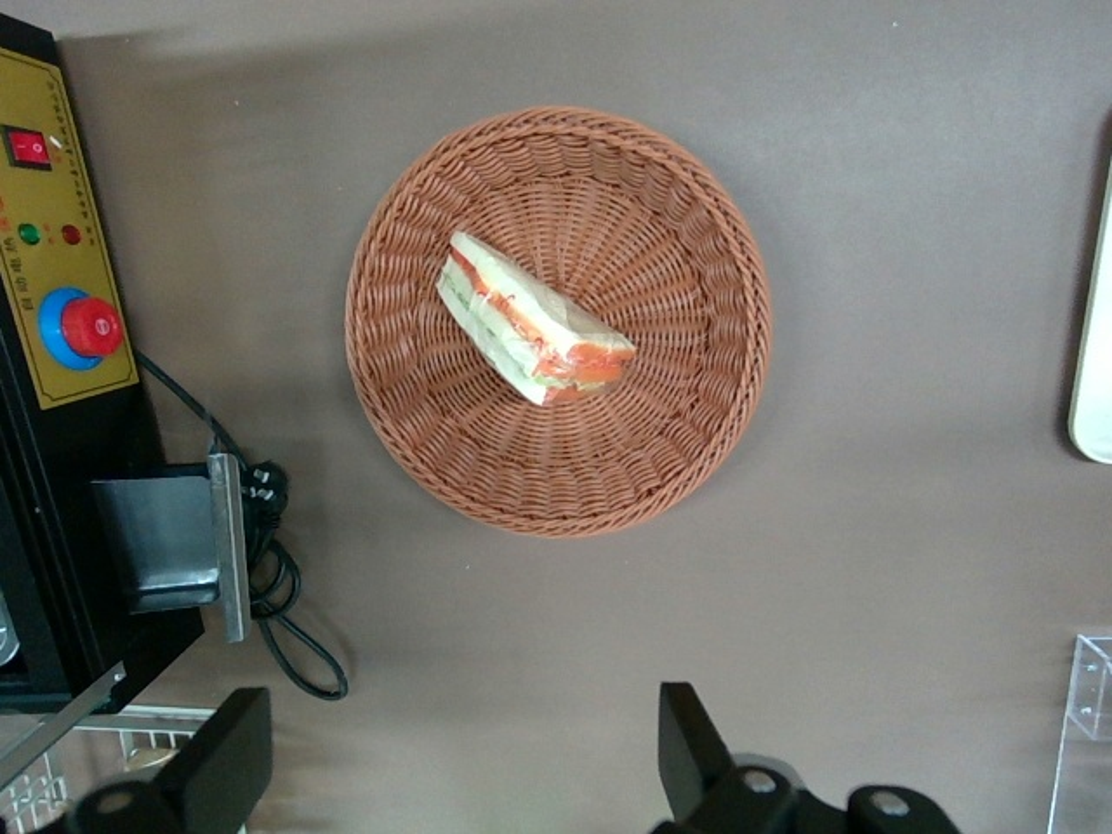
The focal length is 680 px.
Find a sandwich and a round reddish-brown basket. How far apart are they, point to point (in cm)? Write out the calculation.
Sandwich: pixel (525, 320), depth ≈ 41.7 cm
Round reddish-brown basket: pixel (695, 436), depth ≈ 48.6 cm
Gap across the image ≈ 14.0 cm
Depth gap = 48.6 - 41.7 = 6.9 cm
Total distance = √(gap across the image² + depth gap²) = √(14.0² + 6.9²) = 15.6 cm
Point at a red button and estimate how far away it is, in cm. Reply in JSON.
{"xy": [70, 320], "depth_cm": 47.1}
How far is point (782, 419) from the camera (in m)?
0.52
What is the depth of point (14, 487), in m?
0.43
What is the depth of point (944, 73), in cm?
45.1
